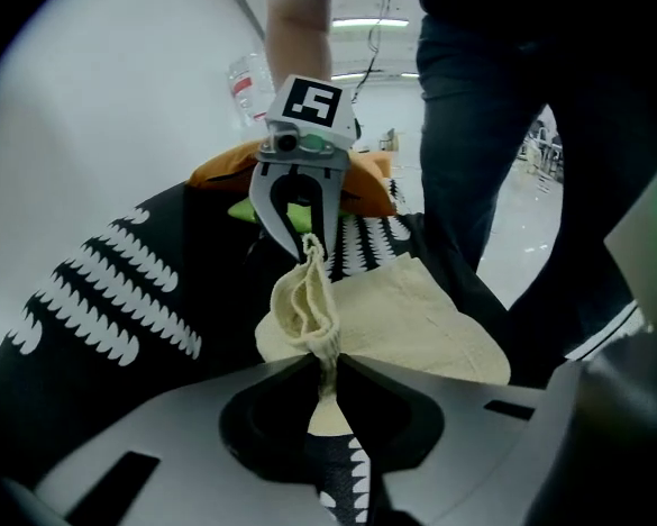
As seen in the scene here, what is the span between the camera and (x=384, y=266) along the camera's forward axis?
0.964 feet

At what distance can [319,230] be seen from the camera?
170mm

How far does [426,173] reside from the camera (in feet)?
1.082

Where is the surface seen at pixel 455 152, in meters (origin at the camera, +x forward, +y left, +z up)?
(0.253, -0.246, 0.217)

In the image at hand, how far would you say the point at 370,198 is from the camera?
328 mm

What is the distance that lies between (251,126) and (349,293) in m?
1.116

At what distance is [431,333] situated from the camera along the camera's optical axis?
17.7cm

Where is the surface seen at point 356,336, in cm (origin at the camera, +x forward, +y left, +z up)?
(20.8, -3.7, -9.6)

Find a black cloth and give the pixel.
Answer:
[111, 307]

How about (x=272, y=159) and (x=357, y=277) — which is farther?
(x=357, y=277)

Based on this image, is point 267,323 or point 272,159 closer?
point 272,159

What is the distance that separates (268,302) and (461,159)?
0.466 metres

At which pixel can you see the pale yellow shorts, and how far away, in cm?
(414, 318), 20.7 cm

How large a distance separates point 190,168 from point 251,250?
14.13 inches

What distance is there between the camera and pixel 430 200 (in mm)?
348

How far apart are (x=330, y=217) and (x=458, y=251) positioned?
1.149ft

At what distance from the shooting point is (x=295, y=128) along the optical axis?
0.142 m

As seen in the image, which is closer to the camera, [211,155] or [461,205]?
[461,205]

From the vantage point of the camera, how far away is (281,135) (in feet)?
0.459
